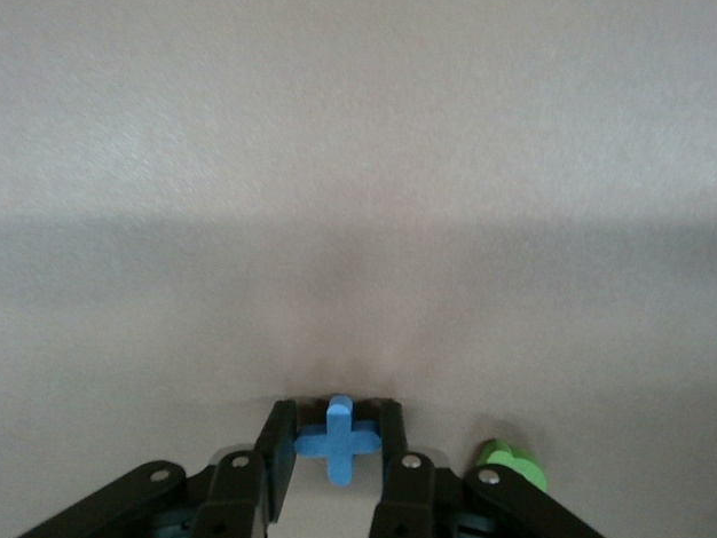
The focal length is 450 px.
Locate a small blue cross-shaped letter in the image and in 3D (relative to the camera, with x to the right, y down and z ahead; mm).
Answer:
(336, 438), at (-8, 58, 149)

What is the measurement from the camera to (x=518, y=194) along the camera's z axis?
0.481ft

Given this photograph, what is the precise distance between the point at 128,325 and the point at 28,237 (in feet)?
0.152

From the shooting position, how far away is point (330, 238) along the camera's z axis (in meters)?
0.152

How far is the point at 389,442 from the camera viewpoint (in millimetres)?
131

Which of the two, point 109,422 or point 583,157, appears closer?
point 583,157

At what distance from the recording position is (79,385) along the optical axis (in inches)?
6.42

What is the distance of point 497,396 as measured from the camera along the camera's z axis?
0.512ft

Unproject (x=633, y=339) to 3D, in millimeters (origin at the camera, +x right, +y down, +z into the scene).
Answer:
(95, 24, 151)

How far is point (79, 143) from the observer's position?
0.151 metres

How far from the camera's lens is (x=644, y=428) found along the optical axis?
6.10 inches

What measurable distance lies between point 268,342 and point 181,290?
36 millimetres

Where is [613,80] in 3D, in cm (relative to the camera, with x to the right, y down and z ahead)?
(8.1, -6.0, 14.0)

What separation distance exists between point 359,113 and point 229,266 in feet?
0.222

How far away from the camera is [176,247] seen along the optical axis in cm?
15.5

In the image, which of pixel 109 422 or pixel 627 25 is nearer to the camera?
pixel 627 25

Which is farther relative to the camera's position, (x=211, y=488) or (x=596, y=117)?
(x=596, y=117)
